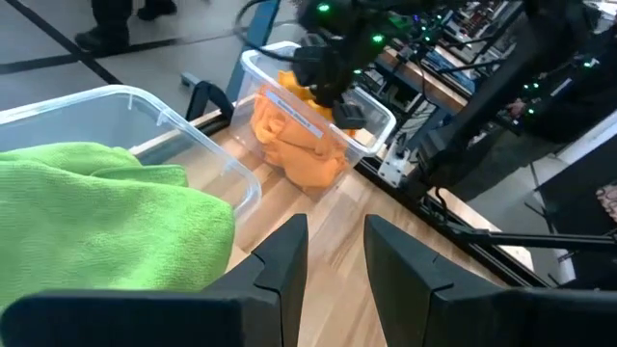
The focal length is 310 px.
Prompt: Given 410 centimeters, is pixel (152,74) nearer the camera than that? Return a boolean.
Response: True

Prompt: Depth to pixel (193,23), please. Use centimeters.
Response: Somewhere near 266.2 centimeters.

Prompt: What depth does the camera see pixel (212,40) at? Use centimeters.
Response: Estimated at 262.0 centimeters.

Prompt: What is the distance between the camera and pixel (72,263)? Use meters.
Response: Its depth is about 0.200 meters.

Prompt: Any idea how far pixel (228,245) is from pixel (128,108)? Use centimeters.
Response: Somewhere around 18.9 centimeters.

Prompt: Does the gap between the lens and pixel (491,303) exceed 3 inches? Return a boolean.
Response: False

